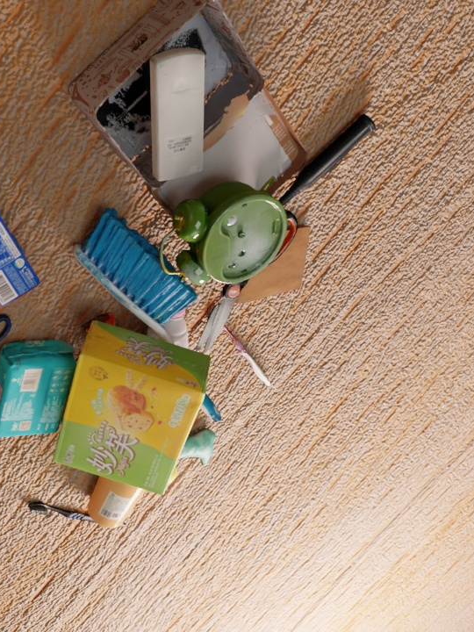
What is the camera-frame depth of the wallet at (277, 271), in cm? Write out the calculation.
Edge pixels: (309, 226), (238, 303)
True span parallel to the image plane ~ 14.4 cm
Span in the image = sqrt((309 - 238)**2 + (303 - 226)**2) = 105 px
Focal length ~ 810 px
Distance = focal length * true span / span in the image = 810 * 14.4 / 105 = 111.1 cm
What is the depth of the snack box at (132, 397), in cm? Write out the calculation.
Edge pixels: (153, 337), (107, 479)
True span parallel to the image plane ~ 18.9 cm
Span in the image = sqrt((153 - 107)**2 + (479 - 337)**2) = 149 px
Distance = focal length * true span / span in the image = 810 * 18.9 / 149 = 102.7 cm
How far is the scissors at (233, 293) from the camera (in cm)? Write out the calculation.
Edge pixels: (305, 234), (202, 352)
True span parallel to the image plane ~ 21.1 cm
Span in the image = sqrt((305 - 202)**2 + (352 - 234)**2) = 157 px
Distance = focal length * true span / span in the image = 810 * 21.1 / 157 = 108.9 cm
